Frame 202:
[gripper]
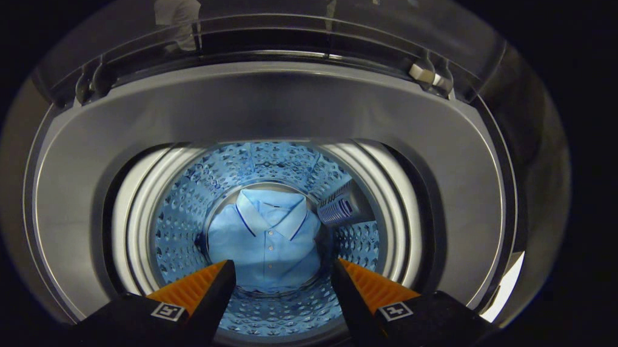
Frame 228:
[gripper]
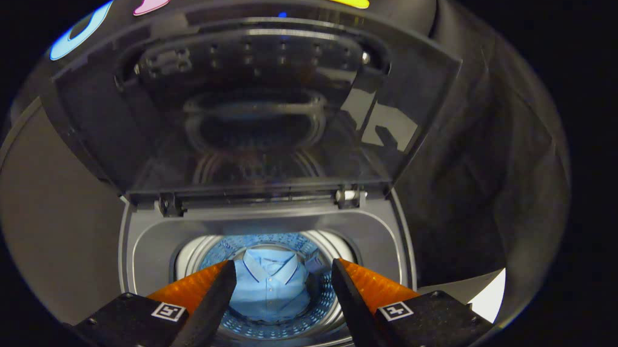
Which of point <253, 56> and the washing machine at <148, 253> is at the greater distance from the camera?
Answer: washing machine at <148, 253>
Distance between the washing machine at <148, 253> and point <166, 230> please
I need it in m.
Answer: 0.044
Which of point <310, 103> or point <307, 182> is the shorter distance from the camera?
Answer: point <310, 103>
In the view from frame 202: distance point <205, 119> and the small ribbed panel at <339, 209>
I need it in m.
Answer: 0.220
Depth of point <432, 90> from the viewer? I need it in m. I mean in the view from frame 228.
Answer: 0.154
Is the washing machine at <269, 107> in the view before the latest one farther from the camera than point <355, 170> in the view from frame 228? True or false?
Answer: False.
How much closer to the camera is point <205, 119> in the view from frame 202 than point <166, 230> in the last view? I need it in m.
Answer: 0.087
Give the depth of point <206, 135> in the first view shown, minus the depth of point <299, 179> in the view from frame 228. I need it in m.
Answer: -0.098
